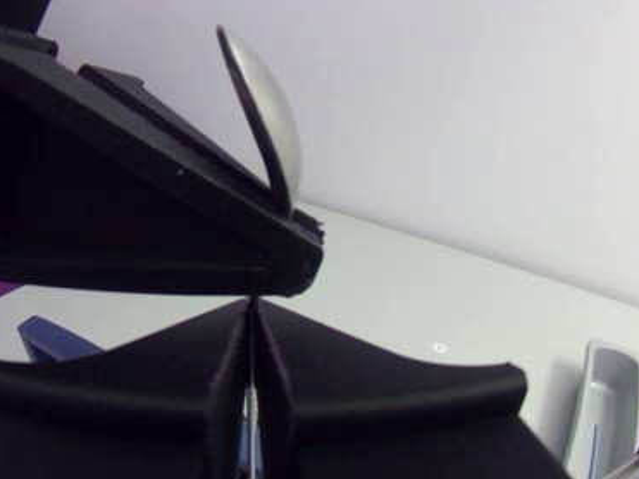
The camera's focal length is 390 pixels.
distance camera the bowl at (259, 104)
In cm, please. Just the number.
6.9
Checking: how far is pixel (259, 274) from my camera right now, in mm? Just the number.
73
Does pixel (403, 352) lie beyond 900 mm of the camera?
no
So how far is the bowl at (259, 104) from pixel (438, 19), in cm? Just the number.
64.0
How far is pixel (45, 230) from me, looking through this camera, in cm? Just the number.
6.7
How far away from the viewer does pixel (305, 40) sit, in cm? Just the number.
71.7
